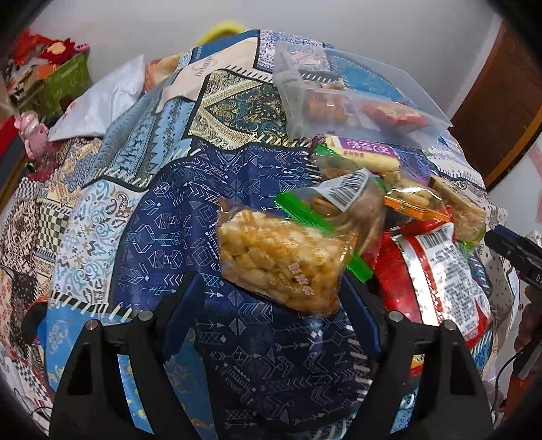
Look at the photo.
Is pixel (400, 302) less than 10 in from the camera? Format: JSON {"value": true}
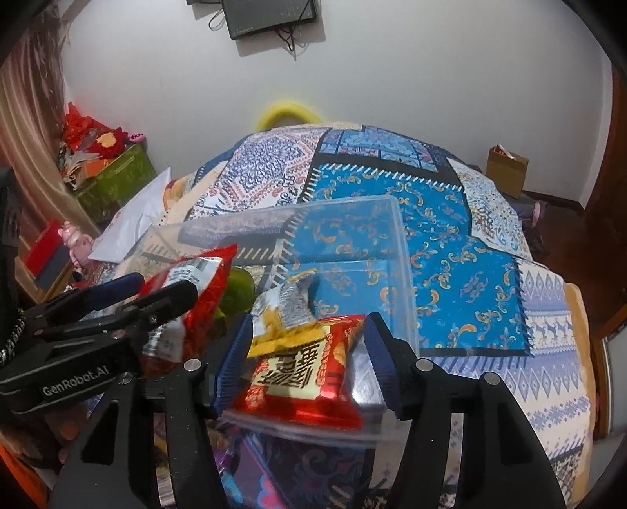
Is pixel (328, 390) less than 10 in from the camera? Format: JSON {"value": true}
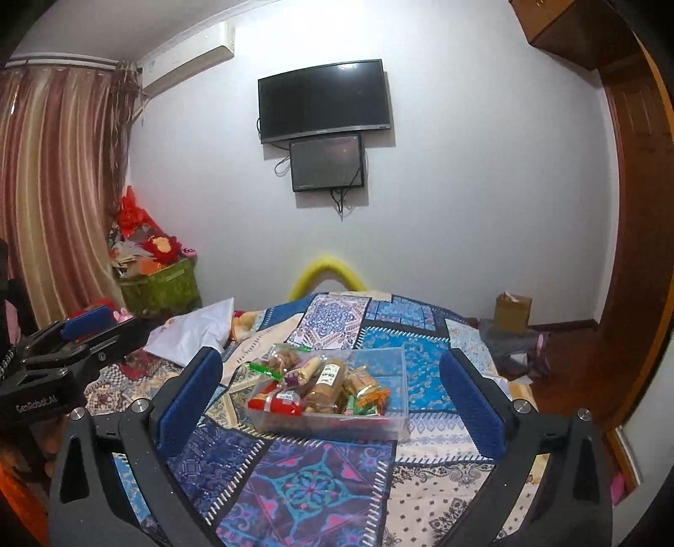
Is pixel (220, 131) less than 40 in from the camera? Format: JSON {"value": false}
